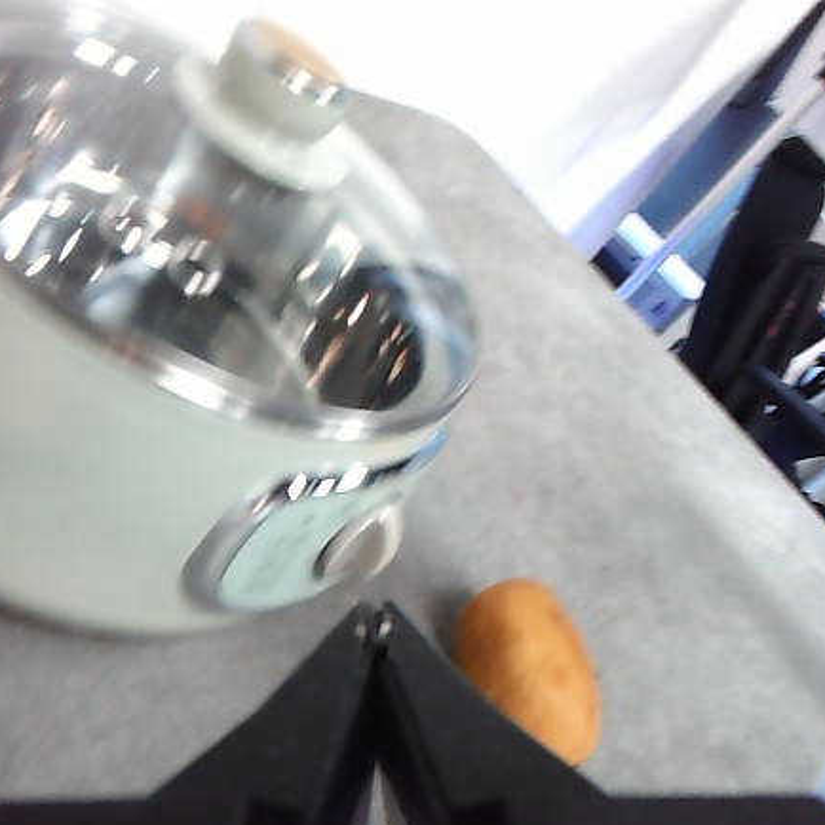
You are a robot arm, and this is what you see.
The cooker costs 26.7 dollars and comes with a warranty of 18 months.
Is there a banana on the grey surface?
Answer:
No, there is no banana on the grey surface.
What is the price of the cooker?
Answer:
The cooker costs 26.7 dollars.
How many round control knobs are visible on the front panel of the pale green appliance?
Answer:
One
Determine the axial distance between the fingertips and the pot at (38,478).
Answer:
5.7 inches more.
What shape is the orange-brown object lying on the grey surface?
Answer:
Rounded oval
